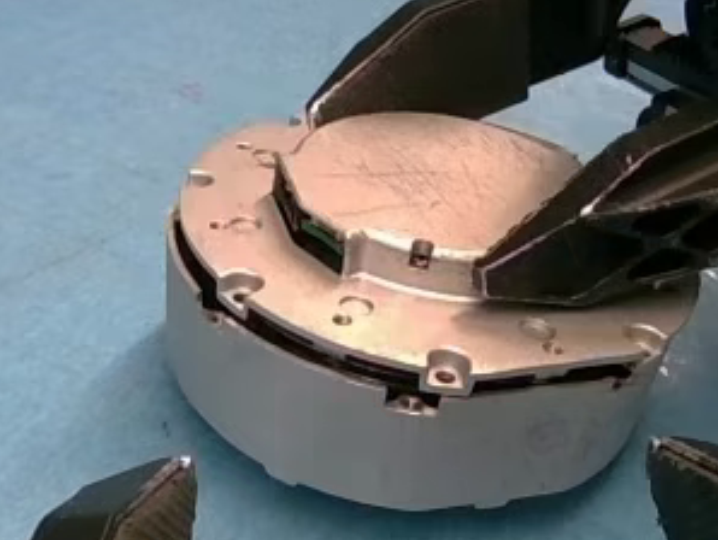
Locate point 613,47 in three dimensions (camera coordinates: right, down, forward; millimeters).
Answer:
(54, -47, 209)

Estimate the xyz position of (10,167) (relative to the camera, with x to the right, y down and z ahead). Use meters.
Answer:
(-0.087, -0.025, 0.236)

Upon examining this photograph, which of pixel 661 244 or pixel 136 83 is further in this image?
pixel 136 83

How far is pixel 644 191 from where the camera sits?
139 mm

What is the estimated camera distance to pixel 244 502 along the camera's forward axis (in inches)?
6.19

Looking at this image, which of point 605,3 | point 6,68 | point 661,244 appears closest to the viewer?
point 661,244

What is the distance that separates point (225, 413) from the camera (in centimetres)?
15.3

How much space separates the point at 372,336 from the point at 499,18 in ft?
0.272

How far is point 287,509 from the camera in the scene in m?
0.158

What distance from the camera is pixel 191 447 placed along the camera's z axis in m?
0.166

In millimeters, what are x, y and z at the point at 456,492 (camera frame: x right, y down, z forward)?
(15, 35, 146)

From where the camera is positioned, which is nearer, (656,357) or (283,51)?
(656,357)

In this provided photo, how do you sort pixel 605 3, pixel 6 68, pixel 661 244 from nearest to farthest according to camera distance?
pixel 661 244 → pixel 605 3 → pixel 6 68

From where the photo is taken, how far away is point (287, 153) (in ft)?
0.596

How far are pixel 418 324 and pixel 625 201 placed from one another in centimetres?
3.5

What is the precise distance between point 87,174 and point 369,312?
0.400 feet

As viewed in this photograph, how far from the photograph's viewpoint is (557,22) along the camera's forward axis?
0.199 meters

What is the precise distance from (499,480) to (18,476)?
80mm

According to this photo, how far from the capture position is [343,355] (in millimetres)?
137

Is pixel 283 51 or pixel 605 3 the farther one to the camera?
pixel 283 51

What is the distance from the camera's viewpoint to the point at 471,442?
14.1cm

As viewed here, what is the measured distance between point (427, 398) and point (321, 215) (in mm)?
34
